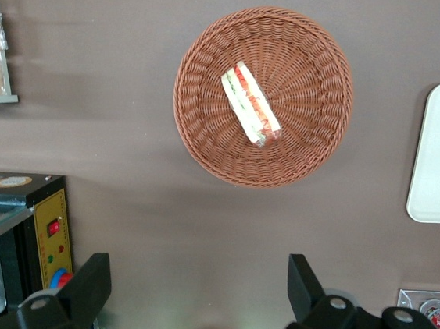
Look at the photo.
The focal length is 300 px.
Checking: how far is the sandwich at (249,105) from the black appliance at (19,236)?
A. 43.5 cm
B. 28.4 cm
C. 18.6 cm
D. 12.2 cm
A. 43.5 cm

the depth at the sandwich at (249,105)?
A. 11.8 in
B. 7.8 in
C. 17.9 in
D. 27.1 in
C. 17.9 in

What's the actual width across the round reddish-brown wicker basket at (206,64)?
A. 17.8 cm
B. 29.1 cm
B. 29.1 cm

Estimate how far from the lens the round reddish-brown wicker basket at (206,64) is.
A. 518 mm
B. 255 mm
A. 518 mm

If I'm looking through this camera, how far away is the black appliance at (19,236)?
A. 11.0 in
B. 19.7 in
B. 19.7 in

